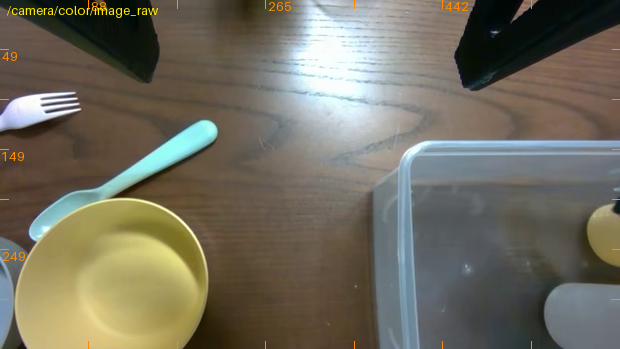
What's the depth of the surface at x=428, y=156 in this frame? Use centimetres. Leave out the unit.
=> 29.7
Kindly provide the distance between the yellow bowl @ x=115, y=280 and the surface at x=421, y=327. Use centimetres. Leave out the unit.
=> 25.4
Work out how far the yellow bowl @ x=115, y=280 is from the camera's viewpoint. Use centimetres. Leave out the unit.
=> 24.5
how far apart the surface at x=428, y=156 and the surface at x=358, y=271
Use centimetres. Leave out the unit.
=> 12.5
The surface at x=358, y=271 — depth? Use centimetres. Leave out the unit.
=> 27.0
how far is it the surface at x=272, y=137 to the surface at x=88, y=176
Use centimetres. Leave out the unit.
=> 15.6
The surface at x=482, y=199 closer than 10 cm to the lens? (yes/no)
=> No
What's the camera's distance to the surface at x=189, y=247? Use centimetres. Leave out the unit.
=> 24.9
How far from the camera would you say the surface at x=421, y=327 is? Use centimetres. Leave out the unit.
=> 26.8
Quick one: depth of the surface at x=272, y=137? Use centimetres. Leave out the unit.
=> 28.2
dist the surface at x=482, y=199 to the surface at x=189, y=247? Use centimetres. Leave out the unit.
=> 26.4
